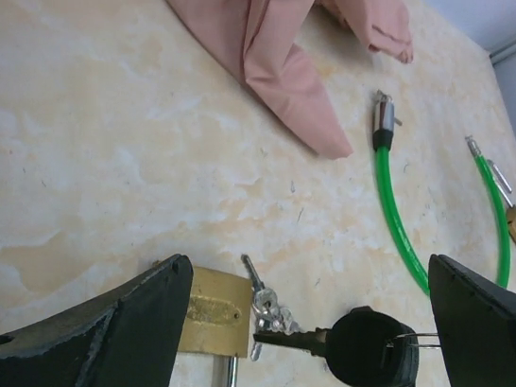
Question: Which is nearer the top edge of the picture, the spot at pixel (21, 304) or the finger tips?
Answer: The finger tips are nearer the top of the picture than the spot at pixel (21, 304).

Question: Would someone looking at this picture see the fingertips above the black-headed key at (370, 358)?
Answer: Yes.

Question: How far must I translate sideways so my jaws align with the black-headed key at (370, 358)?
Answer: Should be 0.024 m to the right.

